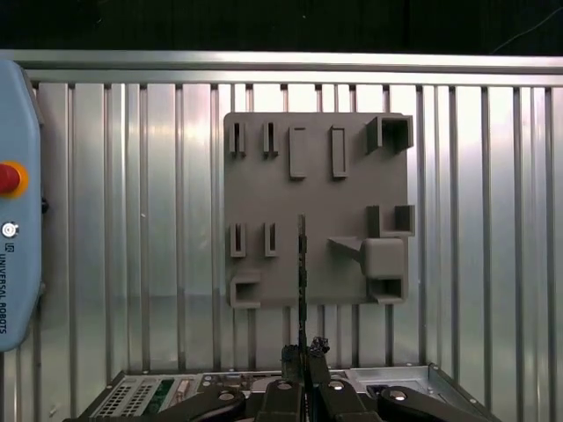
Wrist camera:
Q1. Need depth of the point at [135, 155] from the camera. In centimetres, please.
A1. 38.6 centimetres

Q2. How much distance separates the camera from the point at [499, 287]? In centimetres, please.
A2. 40.6 centimetres

Q3. How far away from the viewer does the point at [386, 105] sit? In centimetres, please.
A3. 40.3 centimetres

Q4. How far does the camera sit from the point at [52, 119]? In centimetres, please.
A4. 38.1 centimetres

Q5. Where along the depth axis is the point at [544, 367], counting from the camera? In centimetres, please.
A5. 40.8 centimetres

Q6. Estimate the camera's range to the point at [462, 278]. In centimetres, please.
A6. 40.4 centimetres

Q7. What's the distance to the point at [17, 371] from the camera position? In centimetres, please.
A7. 37.9 centimetres

